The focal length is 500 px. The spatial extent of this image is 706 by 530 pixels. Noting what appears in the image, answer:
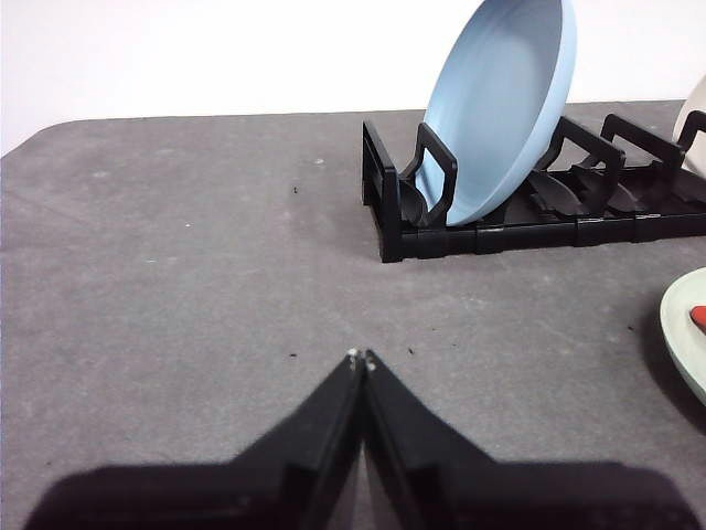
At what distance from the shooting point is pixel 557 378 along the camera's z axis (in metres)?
0.290

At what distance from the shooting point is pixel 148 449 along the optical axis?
0.819 feet

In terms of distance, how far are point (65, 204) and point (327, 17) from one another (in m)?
0.410

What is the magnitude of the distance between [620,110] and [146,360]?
73.5cm

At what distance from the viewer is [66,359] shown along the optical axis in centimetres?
30.2

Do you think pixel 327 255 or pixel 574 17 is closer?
pixel 574 17

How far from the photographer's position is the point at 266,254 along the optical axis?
0.403m

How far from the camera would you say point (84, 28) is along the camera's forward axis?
2.107 ft

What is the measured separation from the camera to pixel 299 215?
45.9cm

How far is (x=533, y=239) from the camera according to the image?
40.7cm

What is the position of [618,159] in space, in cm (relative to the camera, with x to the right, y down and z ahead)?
(19.6, -8.1, 38.4)

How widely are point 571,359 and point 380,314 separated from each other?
0.401 feet

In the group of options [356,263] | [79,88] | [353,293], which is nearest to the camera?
[353,293]

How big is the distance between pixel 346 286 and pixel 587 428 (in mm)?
179

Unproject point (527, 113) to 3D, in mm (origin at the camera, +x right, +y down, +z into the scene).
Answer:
(118, -108, 357)

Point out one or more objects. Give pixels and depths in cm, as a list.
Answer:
- rack [495, 221]: 40.3 cm

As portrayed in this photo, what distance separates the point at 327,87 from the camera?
721 mm

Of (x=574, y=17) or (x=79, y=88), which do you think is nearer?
(x=574, y=17)
